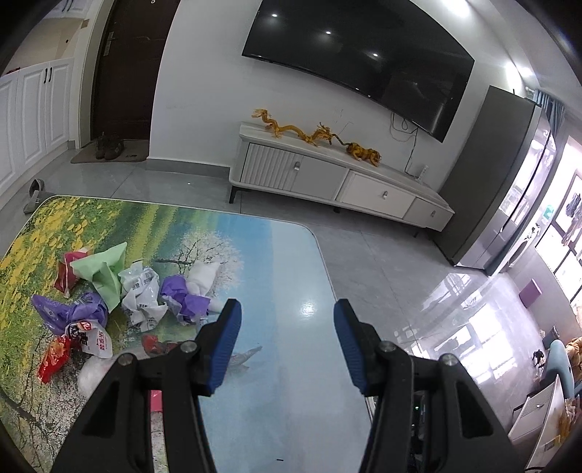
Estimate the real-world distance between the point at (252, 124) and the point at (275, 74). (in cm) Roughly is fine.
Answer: Around 35 centimetres, point to point.
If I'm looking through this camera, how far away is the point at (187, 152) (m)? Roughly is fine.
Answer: Maybe 1.26 metres.
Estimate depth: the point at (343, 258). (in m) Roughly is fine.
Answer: Roughly 1.17 metres.
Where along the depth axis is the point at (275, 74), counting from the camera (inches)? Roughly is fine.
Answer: Depth: 40 inches.
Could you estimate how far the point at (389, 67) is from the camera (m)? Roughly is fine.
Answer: Maybe 0.95 metres.
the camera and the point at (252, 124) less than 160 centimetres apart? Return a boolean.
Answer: True
